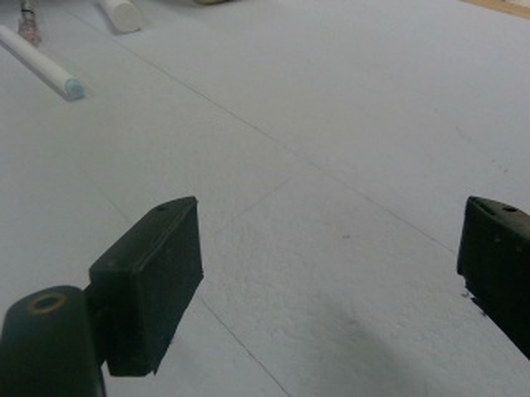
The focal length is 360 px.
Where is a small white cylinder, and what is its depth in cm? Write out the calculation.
Pixel: (121, 17)
Opposite edges: (110, 16), (141, 16)
Apparent size = 141 − 110 = 31 px
Actual size ≈ 2.5 cm
Depth = focal length × actual size ÷ apparent size = 360 × 2.5 ÷ 31 = 29.0 cm
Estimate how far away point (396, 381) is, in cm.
12.5
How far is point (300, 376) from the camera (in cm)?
12.6
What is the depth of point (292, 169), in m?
0.199
